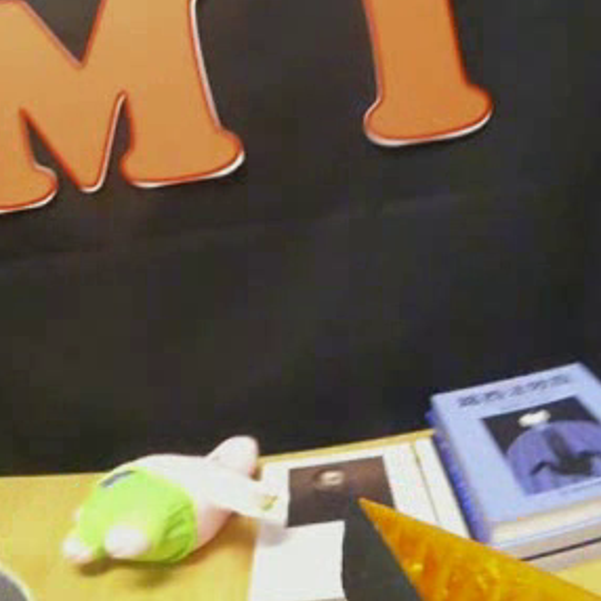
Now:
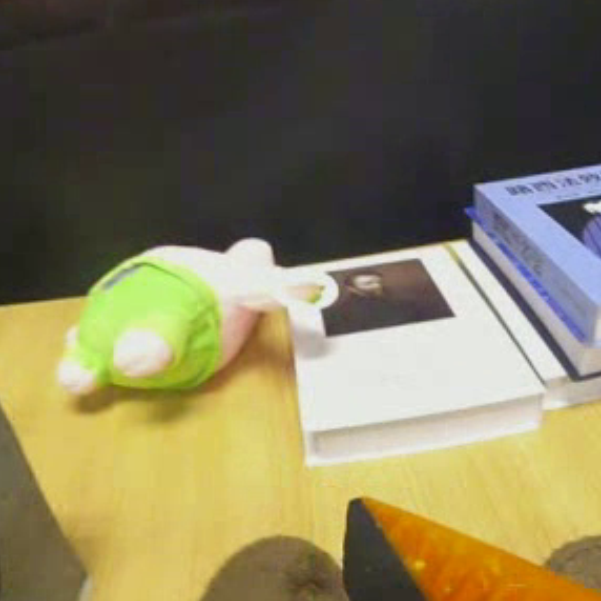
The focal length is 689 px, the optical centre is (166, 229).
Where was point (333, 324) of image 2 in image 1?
[293, 516]
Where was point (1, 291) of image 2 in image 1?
[23, 467]
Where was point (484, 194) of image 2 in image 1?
[438, 405]
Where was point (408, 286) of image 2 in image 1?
[366, 482]
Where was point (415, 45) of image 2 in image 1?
[395, 250]
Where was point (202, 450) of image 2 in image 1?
out of view
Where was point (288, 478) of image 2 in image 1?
out of view
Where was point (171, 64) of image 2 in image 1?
[175, 273]
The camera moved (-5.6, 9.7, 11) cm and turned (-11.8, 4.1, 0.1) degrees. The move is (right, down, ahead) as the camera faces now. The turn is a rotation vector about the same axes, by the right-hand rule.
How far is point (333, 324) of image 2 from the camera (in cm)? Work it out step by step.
In image 1: (293, 516)
Lens distortion: too large to triangulate
Depth ≈ 51.9 cm
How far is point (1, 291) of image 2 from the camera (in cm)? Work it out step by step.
In image 1: (23, 467)
Lens distortion: too large to triangulate
Depth ≈ 87.4 cm
